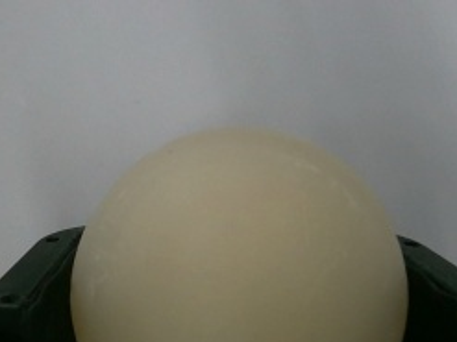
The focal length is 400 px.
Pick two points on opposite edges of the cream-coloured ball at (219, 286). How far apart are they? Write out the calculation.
Real size ≈ 5.4 cm
Edges: (73, 286), (406, 286)
Apparent size = 406 − 73 = 333 px
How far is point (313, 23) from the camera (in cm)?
11.0
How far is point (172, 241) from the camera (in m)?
0.06
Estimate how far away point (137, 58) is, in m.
0.11
